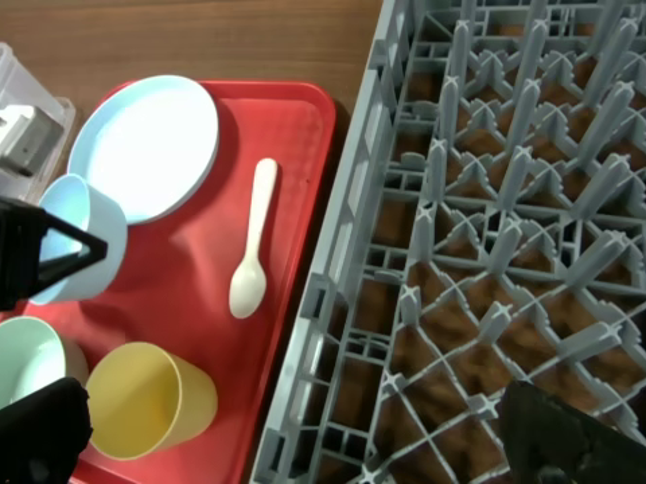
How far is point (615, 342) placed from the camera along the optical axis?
0.772 feet

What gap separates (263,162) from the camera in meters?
0.423

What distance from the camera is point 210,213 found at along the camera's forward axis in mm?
424

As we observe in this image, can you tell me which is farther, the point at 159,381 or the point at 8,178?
the point at 8,178

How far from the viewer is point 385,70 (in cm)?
34.2

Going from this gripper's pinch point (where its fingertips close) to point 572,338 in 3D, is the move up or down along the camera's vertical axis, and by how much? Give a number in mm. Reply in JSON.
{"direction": "down", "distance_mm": 25}

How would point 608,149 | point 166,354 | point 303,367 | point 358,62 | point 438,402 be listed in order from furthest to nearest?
point 358,62
point 608,149
point 438,402
point 166,354
point 303,367

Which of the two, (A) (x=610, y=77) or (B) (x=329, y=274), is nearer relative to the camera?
(B) (x=329, y=274)

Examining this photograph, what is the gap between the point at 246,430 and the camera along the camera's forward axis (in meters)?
0.339

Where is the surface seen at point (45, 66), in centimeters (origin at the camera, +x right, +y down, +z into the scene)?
(-38.8, -24.5, 57.8)

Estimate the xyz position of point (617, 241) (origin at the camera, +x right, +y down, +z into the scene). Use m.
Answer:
(0.162, 0.000, 0.251)

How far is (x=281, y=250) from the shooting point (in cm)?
39.1

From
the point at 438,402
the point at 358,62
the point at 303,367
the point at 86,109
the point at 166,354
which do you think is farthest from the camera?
the point at 86,109

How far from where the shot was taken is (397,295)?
35.0 centimetres

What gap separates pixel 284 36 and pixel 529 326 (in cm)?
39.2

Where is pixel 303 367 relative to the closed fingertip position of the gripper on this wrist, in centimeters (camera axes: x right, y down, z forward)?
(-0.5, 4.2, 17.0)

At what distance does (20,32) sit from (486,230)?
0.715 meters

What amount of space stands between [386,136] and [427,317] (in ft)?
0.502

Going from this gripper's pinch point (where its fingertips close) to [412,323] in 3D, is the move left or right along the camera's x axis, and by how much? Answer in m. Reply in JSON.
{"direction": "right", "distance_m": 0.070}

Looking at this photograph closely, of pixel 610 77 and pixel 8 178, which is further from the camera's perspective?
pixel 8 178

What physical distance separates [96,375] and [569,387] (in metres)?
0.322

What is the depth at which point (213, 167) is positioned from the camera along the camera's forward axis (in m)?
0.445

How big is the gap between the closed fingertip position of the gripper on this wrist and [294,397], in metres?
0.170

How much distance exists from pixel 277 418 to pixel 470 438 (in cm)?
14.4

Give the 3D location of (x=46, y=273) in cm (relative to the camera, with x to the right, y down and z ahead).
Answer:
(-19.6, 2.2, 29.4)

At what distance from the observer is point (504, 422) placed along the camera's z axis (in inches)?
3.83

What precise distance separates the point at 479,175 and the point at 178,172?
293mm
